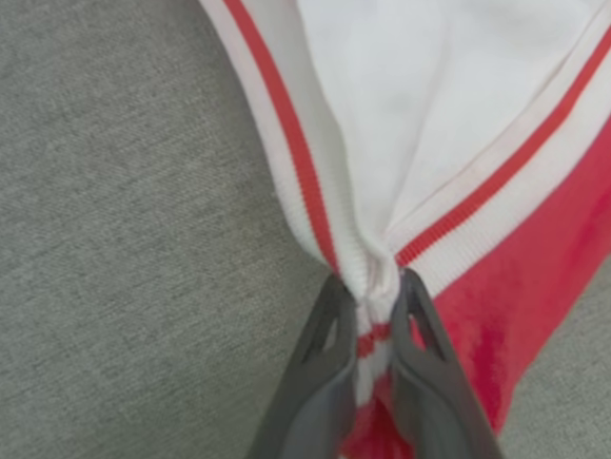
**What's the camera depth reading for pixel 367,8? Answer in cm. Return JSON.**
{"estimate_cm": 12.0}

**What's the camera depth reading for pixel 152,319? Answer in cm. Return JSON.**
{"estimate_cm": 13.9}

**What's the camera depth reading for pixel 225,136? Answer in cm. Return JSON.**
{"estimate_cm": 14.1}

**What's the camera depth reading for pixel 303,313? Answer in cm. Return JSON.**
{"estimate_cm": 14.2}

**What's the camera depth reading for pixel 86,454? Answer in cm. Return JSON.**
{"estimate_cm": 13.8}

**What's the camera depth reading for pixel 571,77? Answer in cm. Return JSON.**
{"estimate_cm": 13.8}

